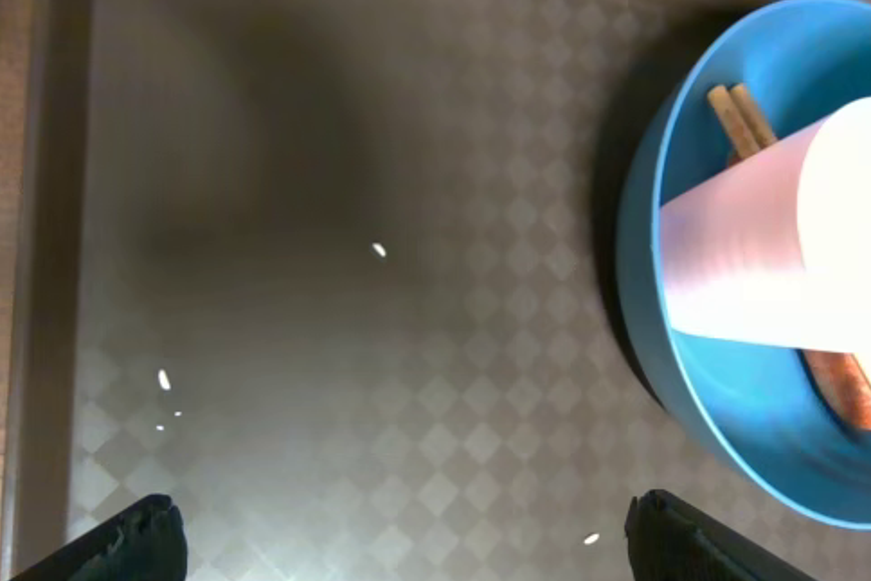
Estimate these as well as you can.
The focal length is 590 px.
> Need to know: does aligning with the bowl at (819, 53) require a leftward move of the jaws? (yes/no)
no
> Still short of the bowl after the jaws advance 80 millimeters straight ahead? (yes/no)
yes
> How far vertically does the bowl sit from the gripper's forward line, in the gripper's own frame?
65 millimeters up
